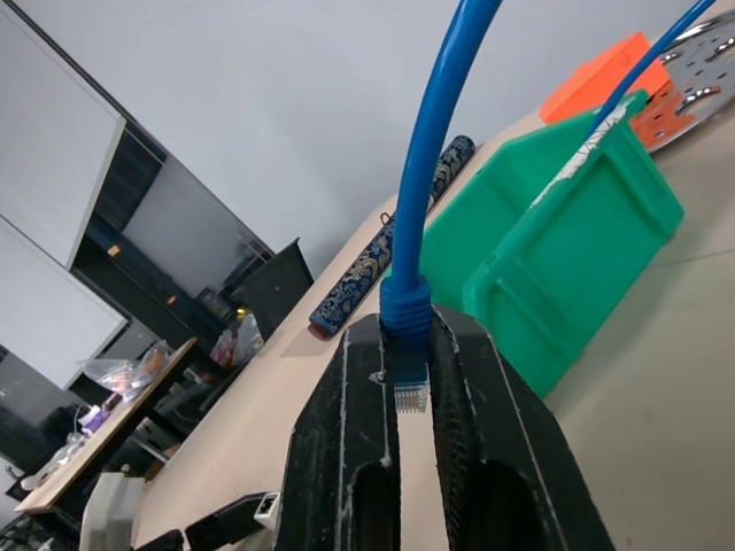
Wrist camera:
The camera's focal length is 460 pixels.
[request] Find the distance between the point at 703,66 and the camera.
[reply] Approximately 0.327 meters
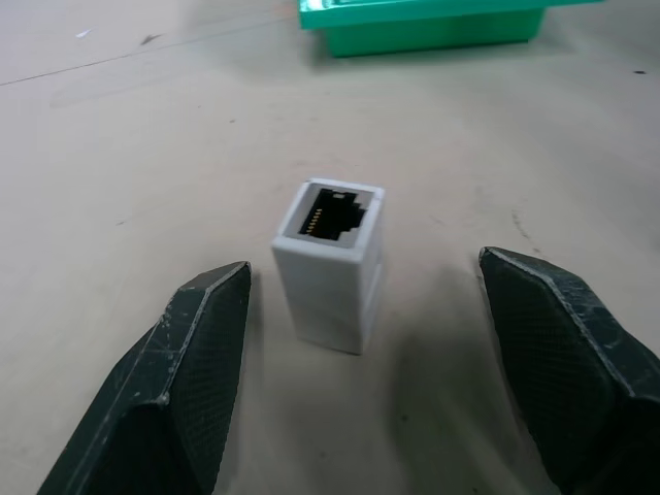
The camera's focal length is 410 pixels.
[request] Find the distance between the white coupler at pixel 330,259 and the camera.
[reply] Approximately 0.078 meters
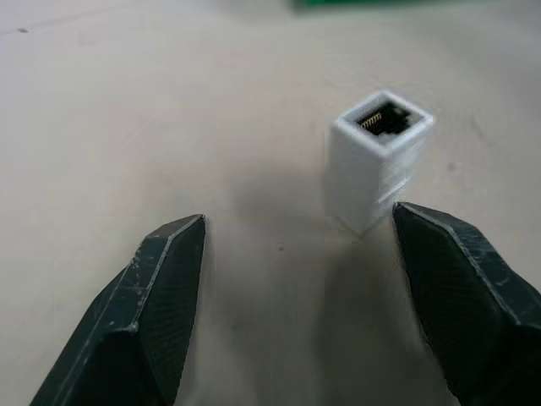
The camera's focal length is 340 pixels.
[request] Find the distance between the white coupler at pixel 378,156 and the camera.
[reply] Approximately 0.080 meters
